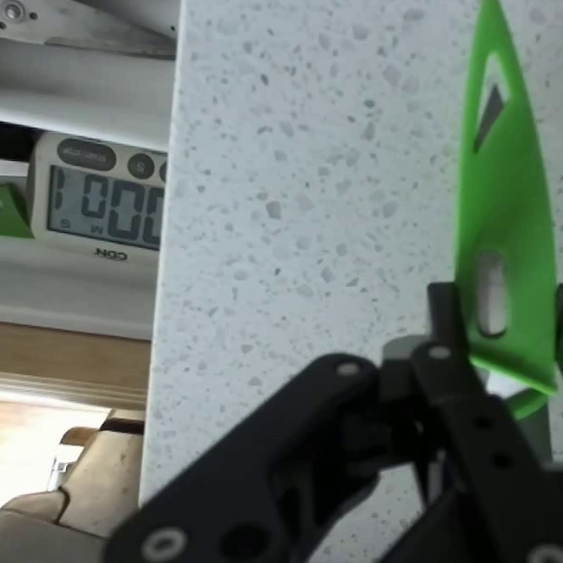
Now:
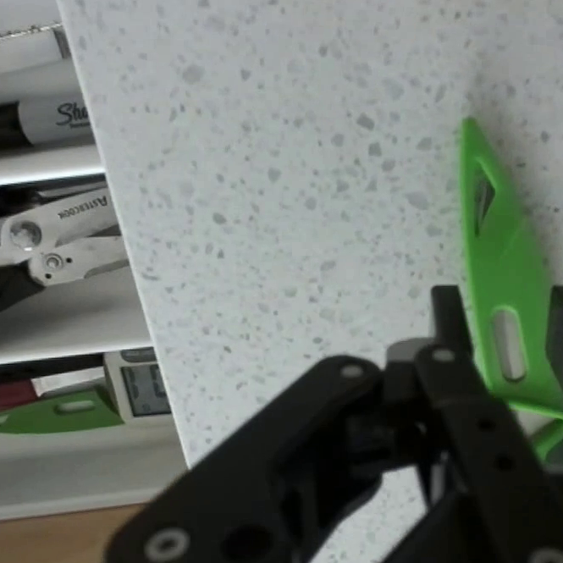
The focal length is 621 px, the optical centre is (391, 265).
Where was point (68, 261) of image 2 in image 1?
[32, 17]
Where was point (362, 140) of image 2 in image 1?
out of view
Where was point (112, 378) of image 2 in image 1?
[36, 177]
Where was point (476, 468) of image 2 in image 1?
on the gripper
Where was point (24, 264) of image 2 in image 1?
out of view
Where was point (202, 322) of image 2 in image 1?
[248, 35]
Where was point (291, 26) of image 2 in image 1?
out of view
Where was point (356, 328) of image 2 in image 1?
[416, 104]
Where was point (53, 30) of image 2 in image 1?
out of view
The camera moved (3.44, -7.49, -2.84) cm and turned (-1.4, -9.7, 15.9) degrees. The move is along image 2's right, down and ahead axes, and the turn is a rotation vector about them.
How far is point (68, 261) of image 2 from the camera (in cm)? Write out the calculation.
Same point in image 1: (32, 17)
Lens distortion: small
Corrected for the turn = (32, 17) rotated by (1.4, 9.7, -15.9) degrees = (107, 107)
Shift in y = 107 - 261 = -154 px
Pixels from centre = 107 - 265 = -158 px
Depth = (focal length * move down - pixels from centre * move ahead) / shift = (621 * (-7.49) - (-158) * (-2.84)) / (-154) = (-4651.29 - 448.72) / (-154) = -5100.01 / (-154) = 33.1 cm
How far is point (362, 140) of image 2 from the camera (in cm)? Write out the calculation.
Same point in image 1: out of view, so can't triangulate
Depth ≈ 18.1 cm
